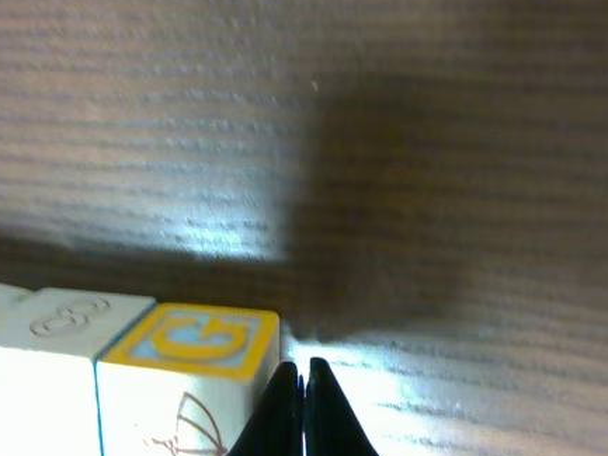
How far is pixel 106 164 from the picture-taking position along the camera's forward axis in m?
0.10

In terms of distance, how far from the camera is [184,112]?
100 millimetres

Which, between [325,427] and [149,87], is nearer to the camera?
[325,427]

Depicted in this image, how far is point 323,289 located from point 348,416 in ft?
0.13

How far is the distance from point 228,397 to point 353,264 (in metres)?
0.04

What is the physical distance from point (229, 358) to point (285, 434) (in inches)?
1.00

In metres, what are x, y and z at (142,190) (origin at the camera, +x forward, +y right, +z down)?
(0.105, -0.038, -0.009)

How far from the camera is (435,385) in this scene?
10.7 cm

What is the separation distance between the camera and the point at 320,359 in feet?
0.30

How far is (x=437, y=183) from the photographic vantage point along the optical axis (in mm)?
97

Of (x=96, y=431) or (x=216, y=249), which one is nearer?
(x=96, y=431)

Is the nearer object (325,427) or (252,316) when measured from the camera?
(325,427)

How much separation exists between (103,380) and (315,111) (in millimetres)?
68

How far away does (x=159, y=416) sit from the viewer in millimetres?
83

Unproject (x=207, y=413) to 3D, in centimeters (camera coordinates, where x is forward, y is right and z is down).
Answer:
(8.2, -1.8, 3.4)

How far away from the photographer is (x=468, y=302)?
102 mm

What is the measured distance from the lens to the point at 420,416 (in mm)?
109

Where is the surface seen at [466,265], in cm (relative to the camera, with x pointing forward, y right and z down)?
(10.0, 3.6, 0.8)

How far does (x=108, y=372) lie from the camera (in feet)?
0.27

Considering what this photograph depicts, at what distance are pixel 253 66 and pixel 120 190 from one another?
42 millimetres

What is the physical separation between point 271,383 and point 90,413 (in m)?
0.04
